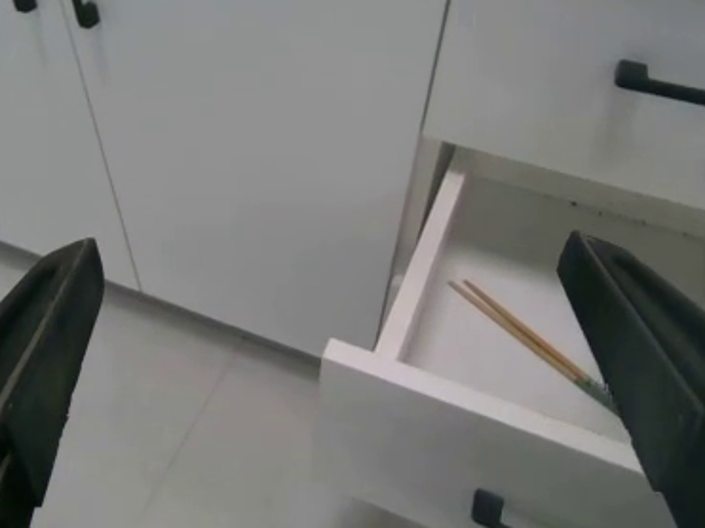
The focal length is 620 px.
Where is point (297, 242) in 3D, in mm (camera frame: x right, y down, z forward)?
(-67, -26, 722)

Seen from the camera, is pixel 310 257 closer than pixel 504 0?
No

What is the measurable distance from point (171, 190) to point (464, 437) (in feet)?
1.526

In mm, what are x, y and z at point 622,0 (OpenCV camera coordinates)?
(174, -173, 440)

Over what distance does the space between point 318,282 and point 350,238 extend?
93 millimetres

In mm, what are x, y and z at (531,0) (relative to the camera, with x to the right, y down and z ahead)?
(121, -182, 458)

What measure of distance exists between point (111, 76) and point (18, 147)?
0.223m

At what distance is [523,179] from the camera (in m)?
0.752

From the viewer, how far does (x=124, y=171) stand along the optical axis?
0.728m

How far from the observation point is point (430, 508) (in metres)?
0.500

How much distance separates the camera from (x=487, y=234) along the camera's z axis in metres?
0.719

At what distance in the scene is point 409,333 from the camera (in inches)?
19.17

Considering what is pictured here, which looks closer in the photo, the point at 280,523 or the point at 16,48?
the point at 16,48

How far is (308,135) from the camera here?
60.5cm

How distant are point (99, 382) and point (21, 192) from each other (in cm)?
29.9

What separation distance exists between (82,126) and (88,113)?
2.6 centimetres

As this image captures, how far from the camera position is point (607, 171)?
0.533 metres

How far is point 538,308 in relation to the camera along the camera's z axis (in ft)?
2.177

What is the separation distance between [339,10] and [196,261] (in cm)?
40.9

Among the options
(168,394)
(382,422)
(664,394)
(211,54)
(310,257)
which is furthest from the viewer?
(168,394)

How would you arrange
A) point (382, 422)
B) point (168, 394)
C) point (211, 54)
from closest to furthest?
1. point (382, 422)
2. point (211, 54)
3. point (168, 394)

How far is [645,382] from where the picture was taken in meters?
0.108

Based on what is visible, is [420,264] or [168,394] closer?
[420,264]
